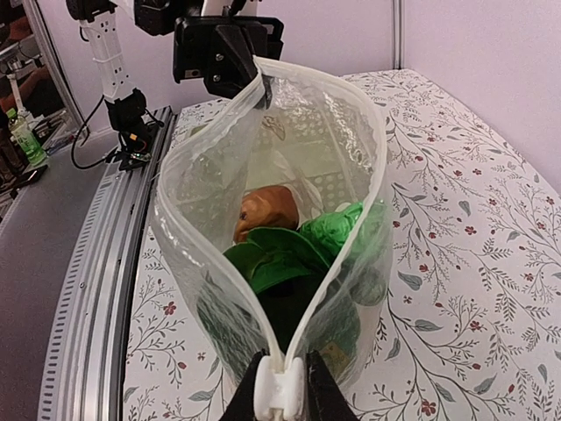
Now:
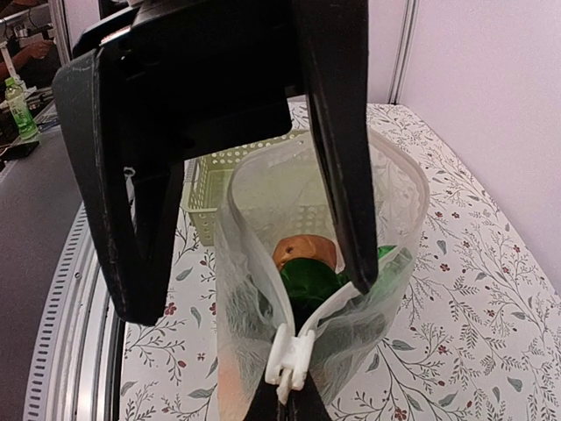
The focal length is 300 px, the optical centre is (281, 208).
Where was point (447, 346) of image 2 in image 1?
[480, 322]
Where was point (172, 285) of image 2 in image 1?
[171, 283]
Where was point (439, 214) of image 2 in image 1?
[458, 173]
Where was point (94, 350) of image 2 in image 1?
[98, 358]
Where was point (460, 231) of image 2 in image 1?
[484, 189]
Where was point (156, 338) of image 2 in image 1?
[156, 340]
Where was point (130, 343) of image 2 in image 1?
[131, 347]
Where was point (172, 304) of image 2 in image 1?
[171, 303]
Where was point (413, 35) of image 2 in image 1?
out of view
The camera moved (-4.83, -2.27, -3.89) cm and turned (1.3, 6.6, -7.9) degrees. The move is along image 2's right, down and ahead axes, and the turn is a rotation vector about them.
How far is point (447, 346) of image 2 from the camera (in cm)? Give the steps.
Same point in image 1: (480, 322)
Lens distortion: too large to triangulate
Estimated depth ≈ 32.6 cm
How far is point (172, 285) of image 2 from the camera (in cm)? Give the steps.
Same point in image 1: (171, 283)
Lens distortion: too large to triangulate
Estimated depth ≈ 38.9 cm
